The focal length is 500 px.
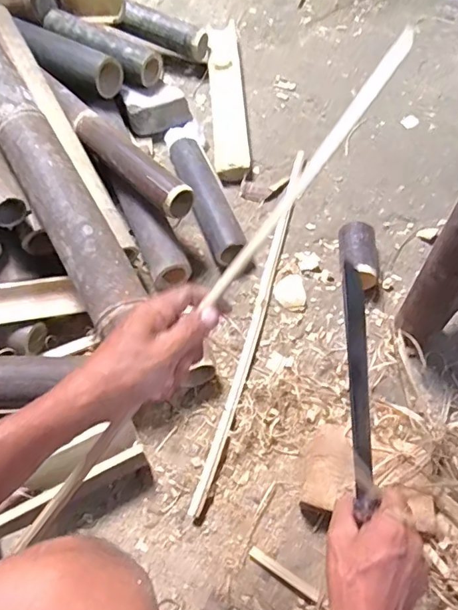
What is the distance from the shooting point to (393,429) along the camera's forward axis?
694 mm

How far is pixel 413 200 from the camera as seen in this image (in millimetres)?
917

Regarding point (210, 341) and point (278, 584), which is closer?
point (278, 584)

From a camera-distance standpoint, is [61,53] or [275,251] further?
[61,53]

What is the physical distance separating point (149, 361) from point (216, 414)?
0.368 m

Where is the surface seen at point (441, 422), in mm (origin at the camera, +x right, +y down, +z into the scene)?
(297, 165, 683)

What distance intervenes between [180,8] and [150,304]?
1097mm

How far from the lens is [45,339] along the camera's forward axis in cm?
79.3

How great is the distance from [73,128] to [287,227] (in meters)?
0.402

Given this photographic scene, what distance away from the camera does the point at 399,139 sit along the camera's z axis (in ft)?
3.261

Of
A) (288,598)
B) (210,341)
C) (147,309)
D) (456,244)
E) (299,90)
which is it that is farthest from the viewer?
(299,90)

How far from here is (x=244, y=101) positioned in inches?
41.61

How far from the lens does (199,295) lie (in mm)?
447

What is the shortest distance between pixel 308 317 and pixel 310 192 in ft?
0.854

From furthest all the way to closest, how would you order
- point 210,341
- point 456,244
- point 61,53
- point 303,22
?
point 303,22
point 61,53
point 210,341
point 456,244

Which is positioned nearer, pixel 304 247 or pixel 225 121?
pixel 304 247

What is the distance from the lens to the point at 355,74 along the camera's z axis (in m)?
1.099

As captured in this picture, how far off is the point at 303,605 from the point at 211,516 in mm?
160

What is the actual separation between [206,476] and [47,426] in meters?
0.365

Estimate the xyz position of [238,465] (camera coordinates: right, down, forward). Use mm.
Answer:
(14, 228, 703)

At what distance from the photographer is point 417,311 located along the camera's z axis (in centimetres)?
69.5

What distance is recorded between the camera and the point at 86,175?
0.807 meters

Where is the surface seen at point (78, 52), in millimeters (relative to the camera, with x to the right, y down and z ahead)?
(-274, -462, 959)
